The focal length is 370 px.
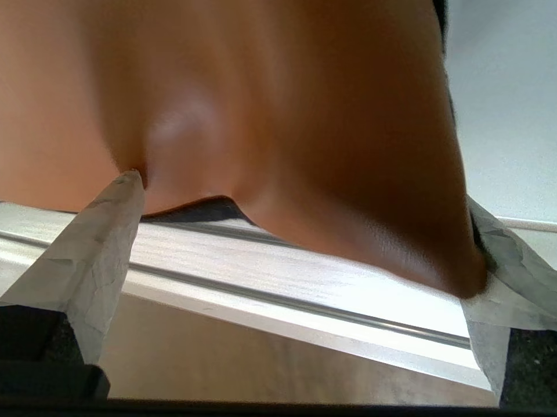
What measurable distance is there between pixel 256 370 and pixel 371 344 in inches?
6.39

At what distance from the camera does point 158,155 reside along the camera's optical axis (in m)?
0.12

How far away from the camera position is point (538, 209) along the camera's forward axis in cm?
17.2

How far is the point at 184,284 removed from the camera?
0.26 meters

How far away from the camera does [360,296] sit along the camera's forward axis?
8.49 inches

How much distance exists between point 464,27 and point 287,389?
0.32 meters

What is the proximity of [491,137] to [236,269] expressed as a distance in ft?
0.51

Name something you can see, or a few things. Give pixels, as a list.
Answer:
- brown cushion (284,116)

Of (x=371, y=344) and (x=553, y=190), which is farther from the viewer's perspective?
(x=371, y=344)

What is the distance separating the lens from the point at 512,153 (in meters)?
0.17

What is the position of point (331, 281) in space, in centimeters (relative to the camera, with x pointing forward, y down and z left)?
(21.9, 4.2, -3.0)

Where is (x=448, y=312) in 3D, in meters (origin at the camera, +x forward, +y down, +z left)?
(0.201, 0.054, -0.088)

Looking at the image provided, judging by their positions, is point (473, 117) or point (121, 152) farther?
point (473, 117)

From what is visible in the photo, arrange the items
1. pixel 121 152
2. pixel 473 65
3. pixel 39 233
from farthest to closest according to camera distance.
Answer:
1. pixel 39 233
2. pixel 473 65
3. pixel 121 152

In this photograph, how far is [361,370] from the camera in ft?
1.01

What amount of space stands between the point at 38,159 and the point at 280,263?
14.1 cm

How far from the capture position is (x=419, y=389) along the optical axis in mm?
294

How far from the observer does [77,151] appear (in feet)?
0.42
